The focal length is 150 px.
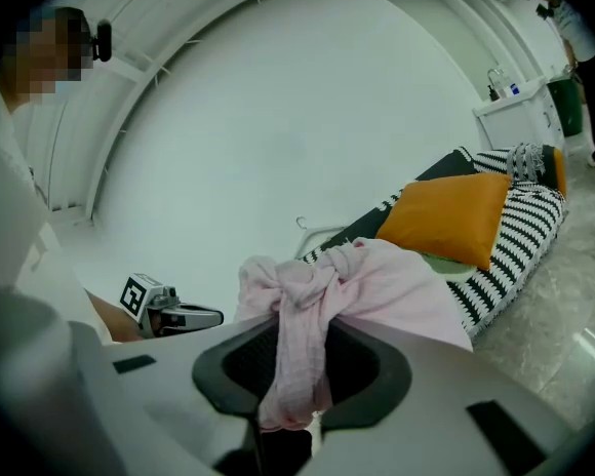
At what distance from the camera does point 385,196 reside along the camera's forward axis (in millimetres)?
813

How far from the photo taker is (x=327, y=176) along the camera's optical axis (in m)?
0.84

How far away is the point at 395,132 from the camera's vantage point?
2.304 ft

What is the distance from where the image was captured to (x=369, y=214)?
0.82 meters

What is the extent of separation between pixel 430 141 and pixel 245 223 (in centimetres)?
130.0

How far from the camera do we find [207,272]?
1148mm

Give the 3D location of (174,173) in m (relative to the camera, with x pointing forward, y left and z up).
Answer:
(0.965, 0.935, 0.475)

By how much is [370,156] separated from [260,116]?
2.311 feet

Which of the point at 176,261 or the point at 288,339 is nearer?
the point at 288,339

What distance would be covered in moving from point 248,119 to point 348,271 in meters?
1.08

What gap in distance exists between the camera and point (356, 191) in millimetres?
838

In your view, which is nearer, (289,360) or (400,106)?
(289,360)

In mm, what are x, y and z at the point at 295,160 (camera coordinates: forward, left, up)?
(839, 13, 448)

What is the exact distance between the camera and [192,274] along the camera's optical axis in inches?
46.64

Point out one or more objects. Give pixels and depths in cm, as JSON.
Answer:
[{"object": "cloth", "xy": [358, 281], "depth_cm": 9.9}]

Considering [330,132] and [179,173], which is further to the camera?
[179,173]

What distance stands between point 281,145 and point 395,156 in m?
0.68

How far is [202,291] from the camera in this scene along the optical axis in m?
1.22
